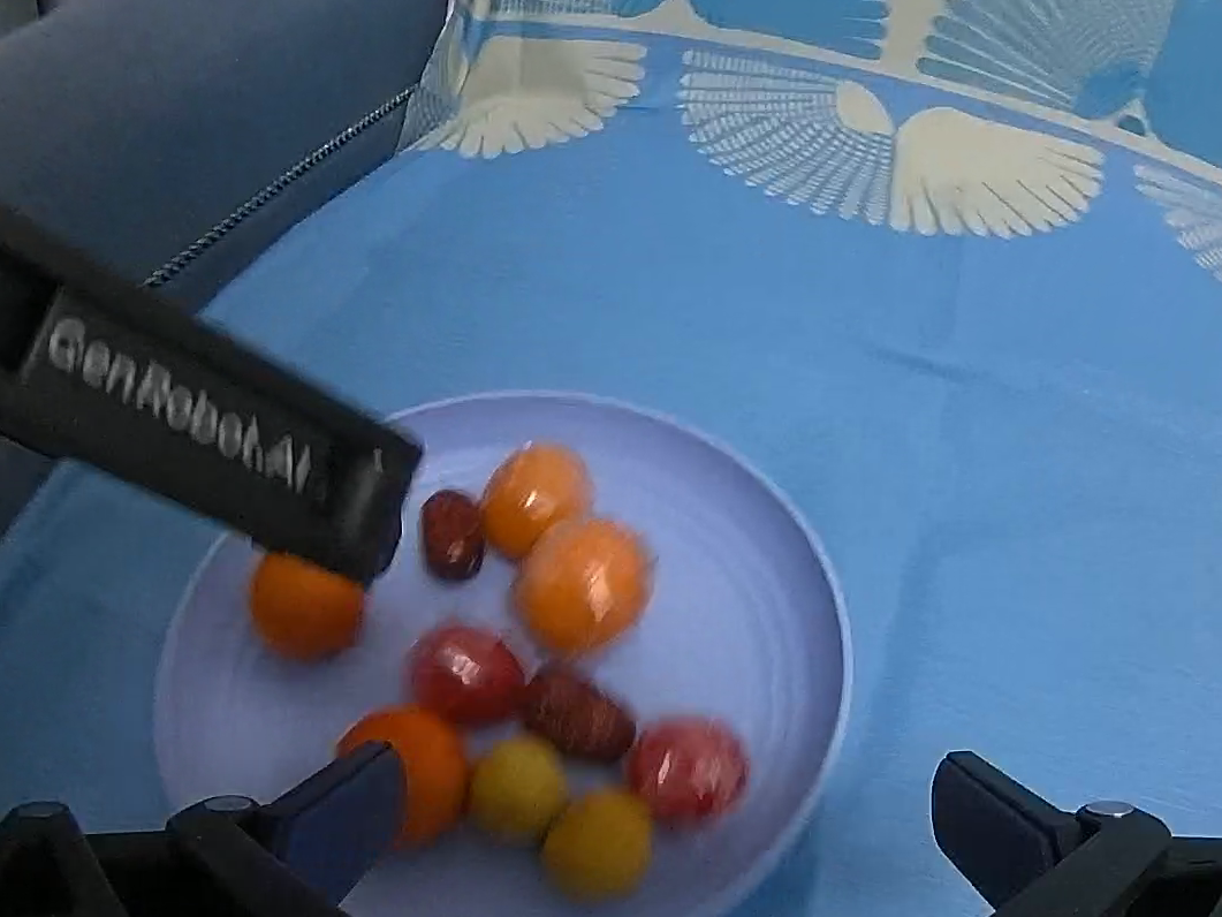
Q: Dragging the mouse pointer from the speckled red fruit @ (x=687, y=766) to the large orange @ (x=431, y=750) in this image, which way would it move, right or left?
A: left
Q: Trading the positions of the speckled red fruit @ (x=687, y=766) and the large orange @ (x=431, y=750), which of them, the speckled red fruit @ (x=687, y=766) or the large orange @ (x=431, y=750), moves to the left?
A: the speckled red fruit
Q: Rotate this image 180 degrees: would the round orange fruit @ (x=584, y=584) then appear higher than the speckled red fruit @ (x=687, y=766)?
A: no
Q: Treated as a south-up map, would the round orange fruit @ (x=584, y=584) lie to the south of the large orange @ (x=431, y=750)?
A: yes
